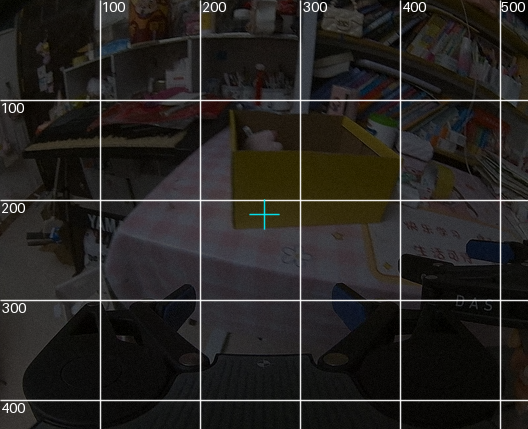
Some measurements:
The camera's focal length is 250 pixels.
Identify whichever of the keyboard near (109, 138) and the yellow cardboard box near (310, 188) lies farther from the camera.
the keyboard

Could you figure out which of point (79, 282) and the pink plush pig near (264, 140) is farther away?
point (79, 282)

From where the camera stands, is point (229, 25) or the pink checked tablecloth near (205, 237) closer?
the pink checked tablecloth near (205, 237)

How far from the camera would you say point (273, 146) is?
approx. 16.5 in

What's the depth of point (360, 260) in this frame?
approx. 12.2 in

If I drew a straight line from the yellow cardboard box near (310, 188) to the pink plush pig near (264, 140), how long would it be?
approx. 6.4 in

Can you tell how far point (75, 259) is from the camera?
approx. 41.5 in

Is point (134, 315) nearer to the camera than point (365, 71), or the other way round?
point (134, 315)

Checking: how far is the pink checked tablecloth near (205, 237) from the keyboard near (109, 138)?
approx. 21.4 in

